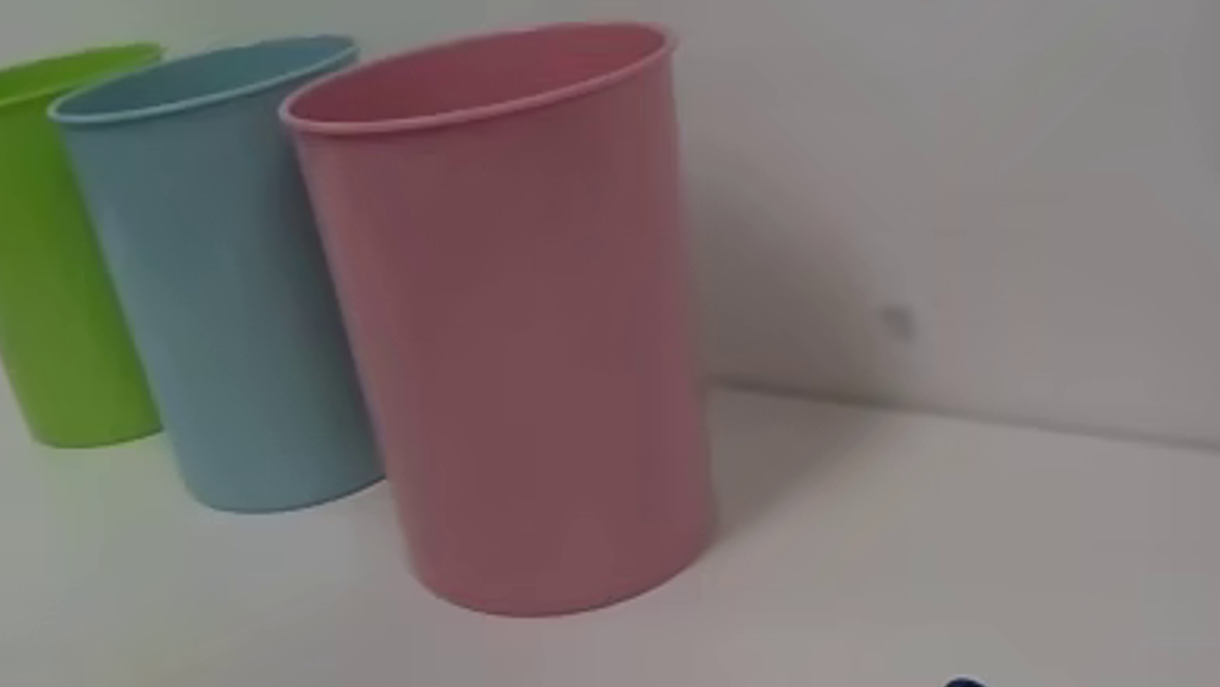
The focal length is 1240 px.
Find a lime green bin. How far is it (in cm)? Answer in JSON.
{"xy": [7, 196], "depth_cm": 70.8}
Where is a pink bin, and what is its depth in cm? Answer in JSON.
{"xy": [509, 265], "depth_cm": 46.3}
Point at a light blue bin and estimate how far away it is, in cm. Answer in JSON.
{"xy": [217, 258], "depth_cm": 59.7}
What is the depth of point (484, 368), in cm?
48.2
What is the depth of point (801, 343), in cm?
65.7
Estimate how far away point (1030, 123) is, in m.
0.54
